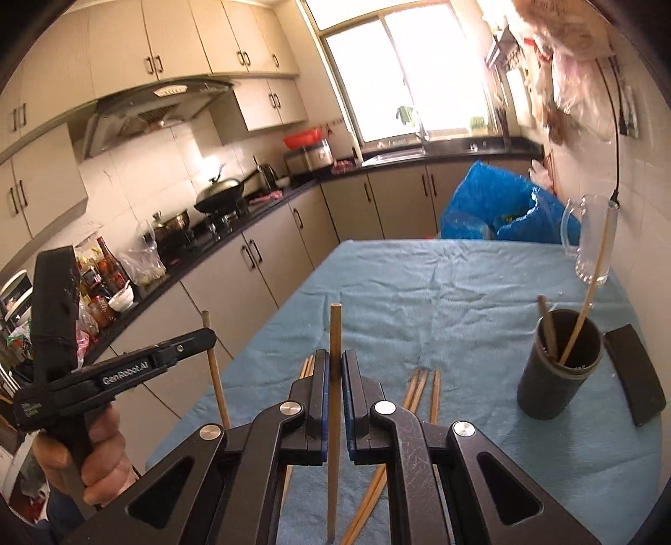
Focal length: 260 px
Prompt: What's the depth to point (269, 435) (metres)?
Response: 0.066 m

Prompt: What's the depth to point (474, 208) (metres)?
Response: 0.673 m

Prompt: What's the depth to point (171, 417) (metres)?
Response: 0.831 m

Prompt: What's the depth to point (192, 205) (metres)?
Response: 1.407 m

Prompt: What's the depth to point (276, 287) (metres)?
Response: 1.371 m

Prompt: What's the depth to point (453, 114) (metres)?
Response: 1.420 m

